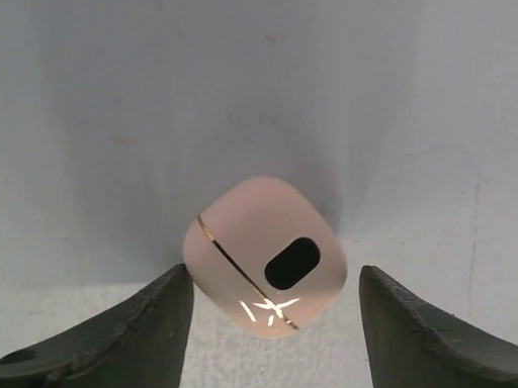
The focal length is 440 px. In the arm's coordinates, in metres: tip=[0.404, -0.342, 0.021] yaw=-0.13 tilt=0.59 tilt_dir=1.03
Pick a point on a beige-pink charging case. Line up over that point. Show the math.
Beige-pink charging case: at (264, 259)
Where the gripper would land: (271, 273)
Error right in the image: about -0.005 m
Error up in the image: about 0.010 m
Image right, in the arm's axes = (cos(yaw), sin(yaw)) = (cos(-0.13), sin(-0.13)) = (0.992, -0.130)
Image up, in the arm's axes = (-sin(yaw), cos(yaw)) = (0.130, 0.992)
Move = error right * image right + error up * image up = -0.005 * (0.992, -0.130) + 0.010 * (0.130, 0.992) = (-0.004, 0.011) m
Target = tip + move = (0.404, -0.342) + (-0.004, 0.011) = (0.400, -0.331) m
Distance to move = sqrt((-0.004)^2 + 0.011^2) = 0.012 m
Lined up before moving (within 0.02 m)? 0.012 < 0.02, so yes
